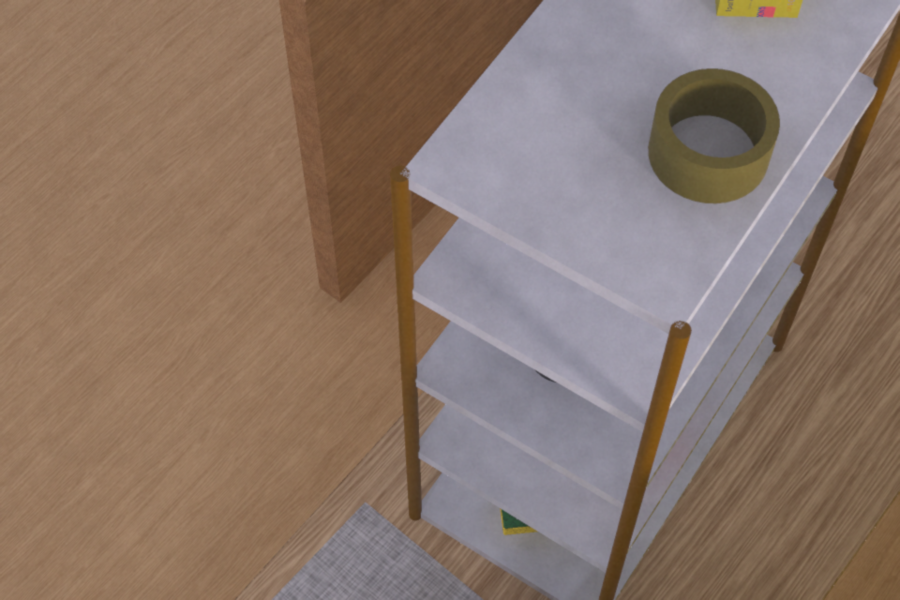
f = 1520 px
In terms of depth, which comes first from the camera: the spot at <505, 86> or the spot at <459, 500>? spot at <505, 86>
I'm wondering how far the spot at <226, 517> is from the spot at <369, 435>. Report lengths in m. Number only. 0.31
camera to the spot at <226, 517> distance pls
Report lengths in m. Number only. 2.80
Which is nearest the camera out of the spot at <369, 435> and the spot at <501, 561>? spot at <501, 561>
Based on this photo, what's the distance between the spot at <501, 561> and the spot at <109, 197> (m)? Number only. 1.64
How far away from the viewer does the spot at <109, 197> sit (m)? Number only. 3.15
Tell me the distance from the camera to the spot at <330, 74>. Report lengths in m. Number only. 2.44
